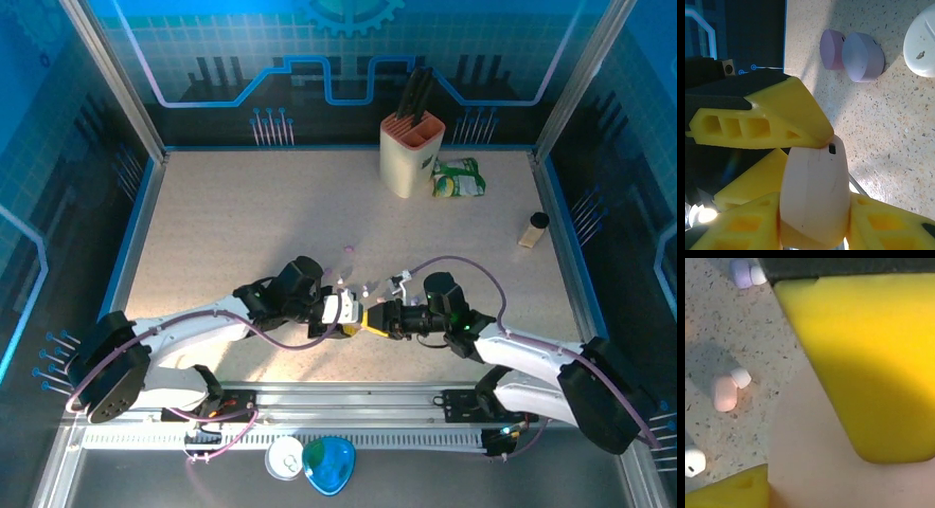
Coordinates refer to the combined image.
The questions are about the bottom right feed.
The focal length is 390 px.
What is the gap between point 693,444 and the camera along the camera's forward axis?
23.1 centimetres

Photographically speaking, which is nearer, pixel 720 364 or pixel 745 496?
pixel 745 496

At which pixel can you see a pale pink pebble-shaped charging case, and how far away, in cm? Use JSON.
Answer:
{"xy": [815, 500], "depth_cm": 7.6}

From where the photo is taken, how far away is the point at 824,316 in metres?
0.05

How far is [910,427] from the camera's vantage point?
64 mm

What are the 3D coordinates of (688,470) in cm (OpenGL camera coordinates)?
(-6.3, -4.6, -21.9)

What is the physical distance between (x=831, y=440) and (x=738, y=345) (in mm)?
178

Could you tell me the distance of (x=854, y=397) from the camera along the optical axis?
60mm

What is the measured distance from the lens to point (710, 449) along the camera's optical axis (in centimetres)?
22.8

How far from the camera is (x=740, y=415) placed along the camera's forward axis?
230mm

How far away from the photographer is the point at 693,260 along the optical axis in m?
0.28

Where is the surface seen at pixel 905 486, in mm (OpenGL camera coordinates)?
(18, -19, -72)

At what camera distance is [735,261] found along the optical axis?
0.25 metres

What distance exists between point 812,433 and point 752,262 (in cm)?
20.9

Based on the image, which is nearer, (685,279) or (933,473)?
(933,473)

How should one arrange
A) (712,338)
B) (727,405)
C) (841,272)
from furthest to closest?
(712,338) → (727,405) → (841,272)

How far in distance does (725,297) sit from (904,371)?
225 millimetres
